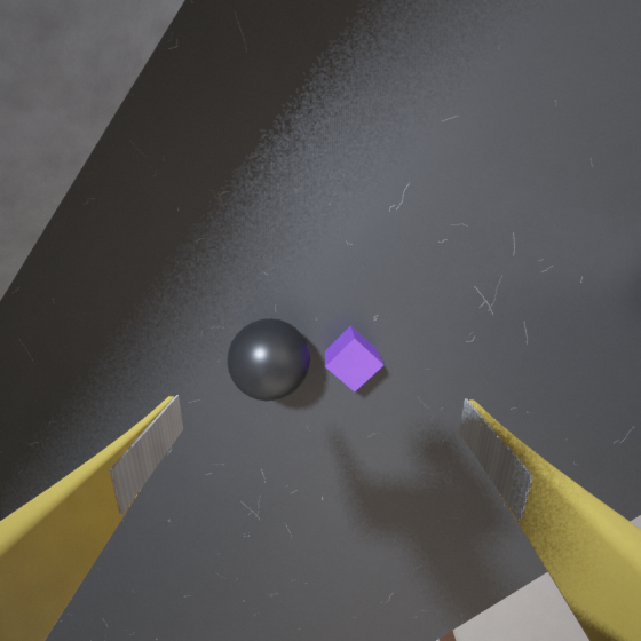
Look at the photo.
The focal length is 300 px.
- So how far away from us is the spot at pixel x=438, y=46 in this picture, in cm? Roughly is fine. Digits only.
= 21
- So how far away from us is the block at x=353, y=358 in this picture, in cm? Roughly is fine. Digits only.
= 24
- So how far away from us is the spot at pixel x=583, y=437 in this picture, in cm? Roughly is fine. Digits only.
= 30
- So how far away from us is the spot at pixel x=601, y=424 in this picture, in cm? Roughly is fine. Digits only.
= 30
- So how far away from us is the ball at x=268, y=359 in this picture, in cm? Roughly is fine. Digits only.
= 21
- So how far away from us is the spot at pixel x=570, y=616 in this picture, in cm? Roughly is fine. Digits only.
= 135
